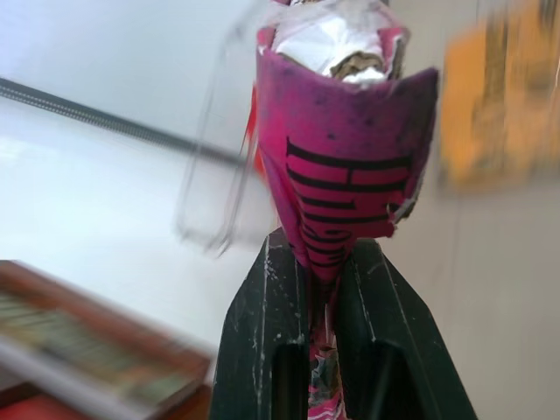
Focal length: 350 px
(1) how much behind the spot at pixel (309, 155) is the spot at pixel (180, 354)
Solution: Approximately 21.2 centimeters.
(2) Tell me how far into the scene the spot at pixel (57, 336) sits, measured from the camera.
Solution: Approximately 26.2 centimeters.
(3) Give me the depth of the spot at pixel (300, 269).
Solution: Approximately 6.6 centimeters.
(4) What depth would a depth sensor at the camera report for the spot at pixel (514, 176)?
Solution: Approximately 28.4 centimeters.
